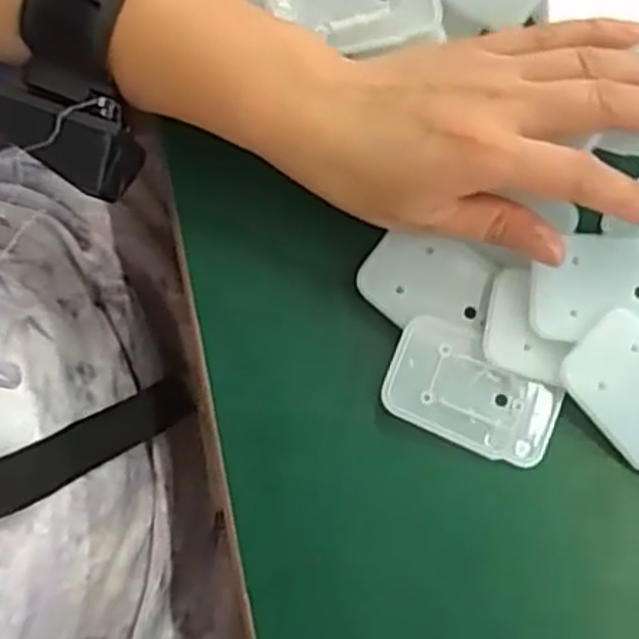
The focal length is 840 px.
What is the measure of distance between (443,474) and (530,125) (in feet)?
0.456

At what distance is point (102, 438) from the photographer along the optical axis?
1.307ft

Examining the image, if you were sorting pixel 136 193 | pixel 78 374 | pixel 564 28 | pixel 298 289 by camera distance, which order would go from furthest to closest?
pixel 136 193 → pixel 78 374 → pixel 298 289 → pixel 564 28

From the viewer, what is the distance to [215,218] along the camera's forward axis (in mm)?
356

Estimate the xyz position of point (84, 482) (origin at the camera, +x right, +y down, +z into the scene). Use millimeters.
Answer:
(-105, 73, 381)

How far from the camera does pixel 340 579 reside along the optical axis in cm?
33.3

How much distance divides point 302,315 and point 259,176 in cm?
6.0

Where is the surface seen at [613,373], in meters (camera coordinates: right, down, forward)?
(0.117, 0.021, 0.330)

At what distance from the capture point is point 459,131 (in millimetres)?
299

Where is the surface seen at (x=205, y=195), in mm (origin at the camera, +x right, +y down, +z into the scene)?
(-48, -52, 355)

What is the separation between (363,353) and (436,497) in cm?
6.5

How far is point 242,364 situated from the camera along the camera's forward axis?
0.356 metres

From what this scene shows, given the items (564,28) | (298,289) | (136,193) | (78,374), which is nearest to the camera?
(564,28)

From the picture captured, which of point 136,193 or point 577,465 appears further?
point 136,193

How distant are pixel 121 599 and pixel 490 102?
277 millimetres

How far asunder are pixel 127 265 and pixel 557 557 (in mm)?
268

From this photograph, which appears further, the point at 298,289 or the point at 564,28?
the point at 298,289

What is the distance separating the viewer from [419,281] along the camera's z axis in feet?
1.133

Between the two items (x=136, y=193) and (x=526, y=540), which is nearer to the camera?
(x=526, y=540)

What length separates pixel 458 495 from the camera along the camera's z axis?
1.100 feet

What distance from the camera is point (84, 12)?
31.8 centimetres

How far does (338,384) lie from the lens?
34.7 cm

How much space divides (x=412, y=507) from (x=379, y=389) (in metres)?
0.049
